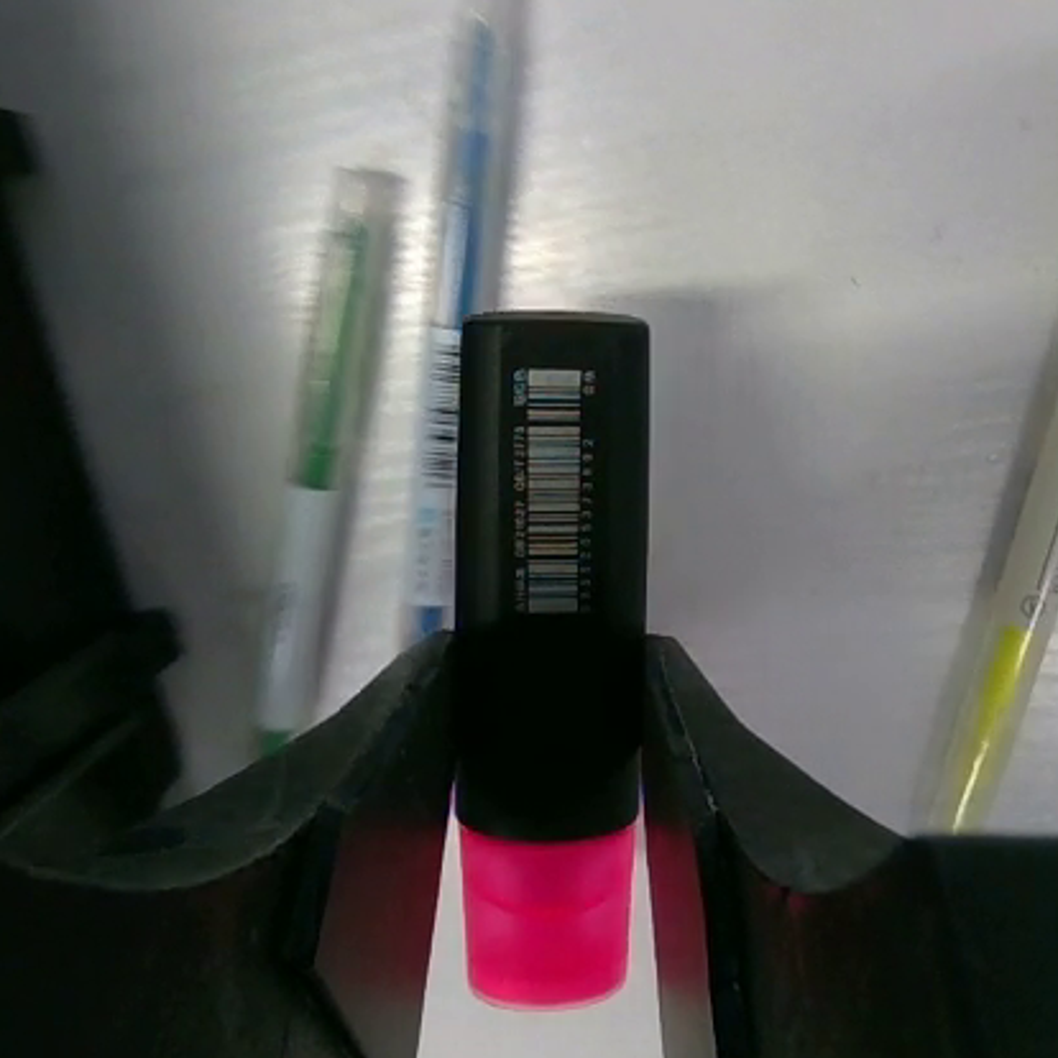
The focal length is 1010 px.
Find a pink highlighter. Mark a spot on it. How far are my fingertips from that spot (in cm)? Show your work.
Where the fingertips would meet: pixel (548, 661), depth ≈ 14.9 cm
Pink highlighter: pixel (555, 384), depth ≈ 13.8 cm
Ahead = object depth − fingertip depth = 13.8 − 14.9 = -1.1 cm
Right of the fingertips ≈ 0.1 cm
Down from the fingertips ≈ -3.9 cm
Distance = √(ahead² + right² + down²) = √((-1.1)² + 0.1² + (-3.9)²) = 4.1 cm
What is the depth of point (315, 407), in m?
0.173
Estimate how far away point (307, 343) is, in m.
0.173
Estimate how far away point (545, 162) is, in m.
0.159
